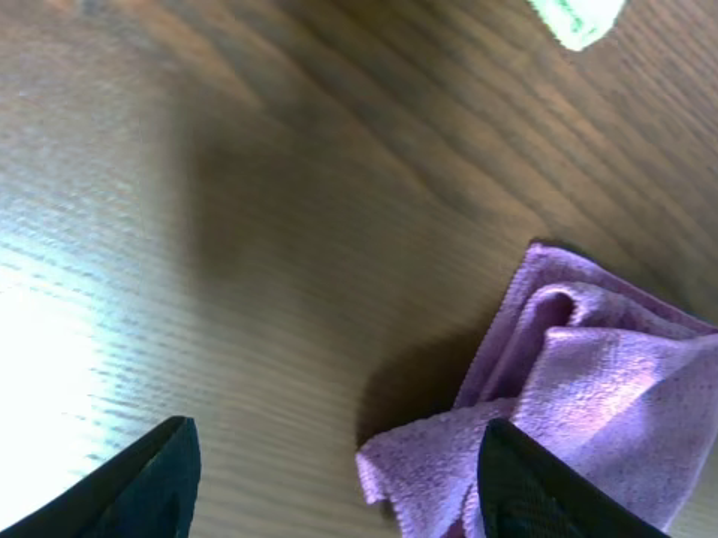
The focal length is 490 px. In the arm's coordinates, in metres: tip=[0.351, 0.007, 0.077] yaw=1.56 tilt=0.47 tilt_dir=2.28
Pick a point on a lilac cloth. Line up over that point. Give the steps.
Lilac cloth: at (602, 366)
Where the gripper would land: (243, 326)
Error right in the image ≈ 0.129 m
Error up in the image ≈ -0.016 m
Image right, in the arm's axes = (cos(yaw), sin(yaw)) = (cos(1.56), sin(1.56)) = (0.011, 1.000)
Image up, in the arm's axes = (-sin(yaw), cos(yaw)) = (-1.000, 0.011)
Move = error right × image right + error up × image up = 0.129 × (0.011, 1.000) + (-0.016) × (-1.000, 0.011) = (0.017, 0.129) m
Goal = tip + move = (0.351, 0.007) + (0.017, 0.129) = (0.368, 0.136) m
Length of the move = √(0.017² + 0.129²) = 0.130 m
Already lined up (within 0.02 m)? 0.130 ≥ 0.02, so no
